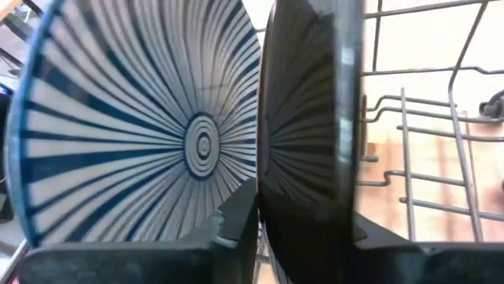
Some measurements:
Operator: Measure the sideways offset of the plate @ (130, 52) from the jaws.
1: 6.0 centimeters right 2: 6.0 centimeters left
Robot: 2: 6.0 centimeters left
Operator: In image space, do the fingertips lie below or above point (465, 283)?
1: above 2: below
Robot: 1: above
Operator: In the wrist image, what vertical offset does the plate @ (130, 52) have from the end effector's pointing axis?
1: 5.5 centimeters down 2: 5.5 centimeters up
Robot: 2: 5.5 centimeters up
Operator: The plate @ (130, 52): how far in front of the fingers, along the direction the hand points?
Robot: 1.2 centimeters.
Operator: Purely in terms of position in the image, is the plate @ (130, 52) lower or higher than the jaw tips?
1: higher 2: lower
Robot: 1: higher
